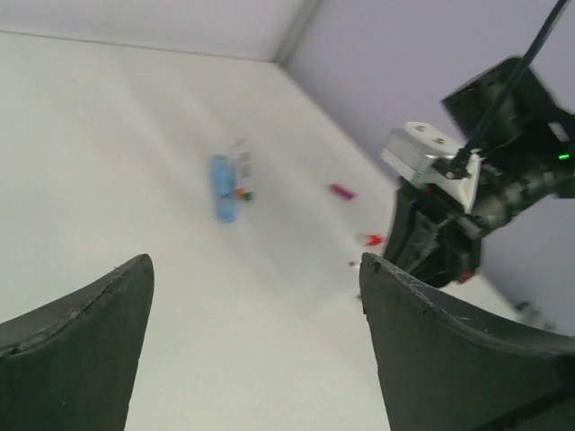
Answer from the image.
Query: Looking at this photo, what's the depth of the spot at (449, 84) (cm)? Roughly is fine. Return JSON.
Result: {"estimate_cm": 72}
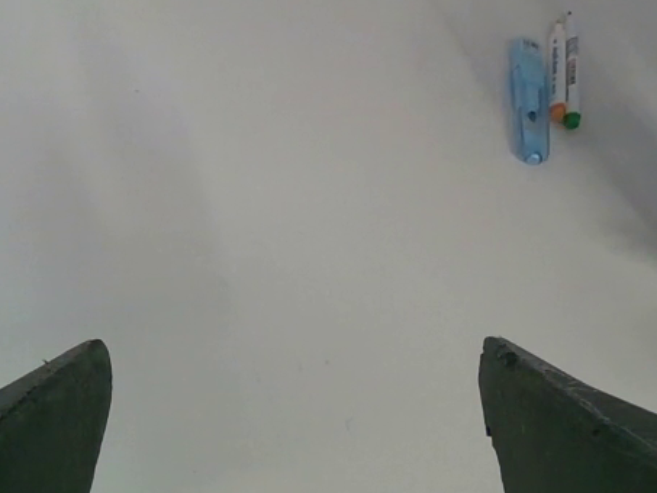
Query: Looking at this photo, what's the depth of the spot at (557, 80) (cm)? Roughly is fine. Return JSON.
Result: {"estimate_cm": 46}
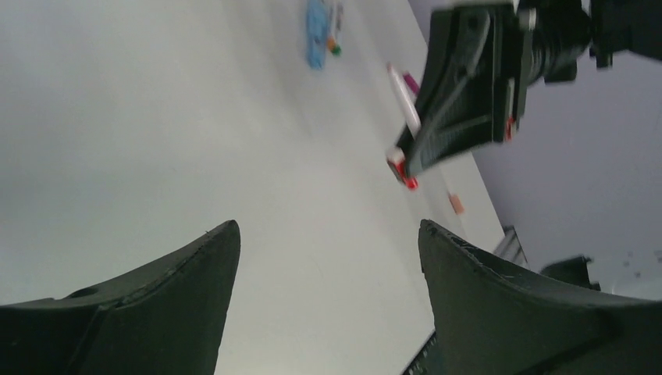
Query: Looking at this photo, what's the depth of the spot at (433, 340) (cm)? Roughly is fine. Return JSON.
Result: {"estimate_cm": 37}
